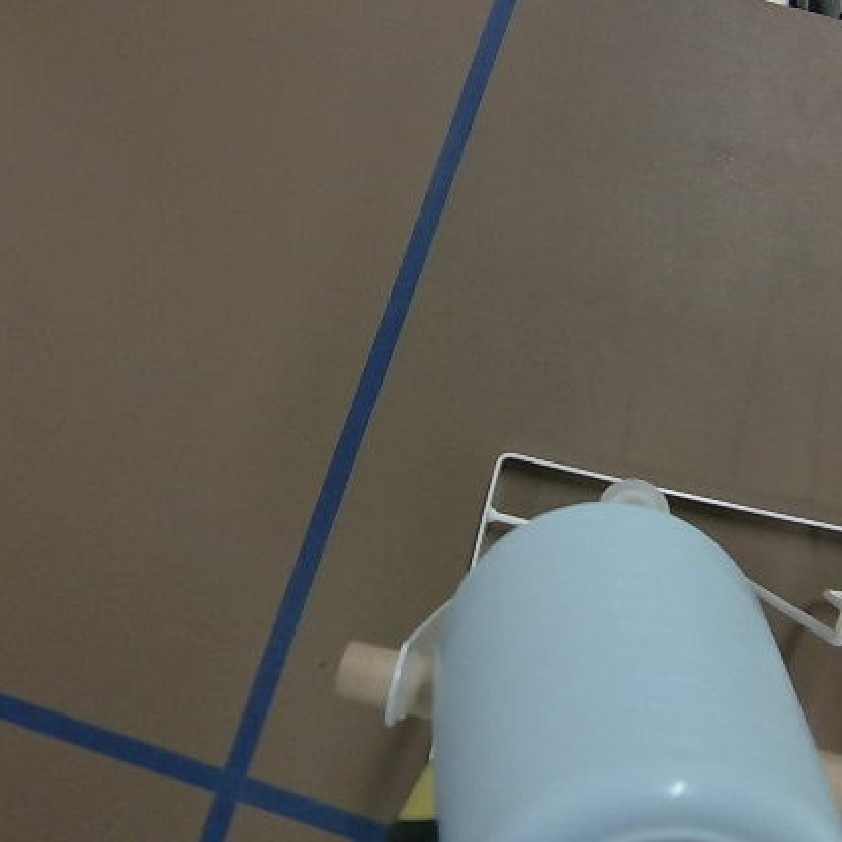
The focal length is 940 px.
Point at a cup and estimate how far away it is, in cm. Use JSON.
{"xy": [616, 679], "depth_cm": 13.1}
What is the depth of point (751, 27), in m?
0.437
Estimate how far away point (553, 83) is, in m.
0.435
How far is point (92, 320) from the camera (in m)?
0.420
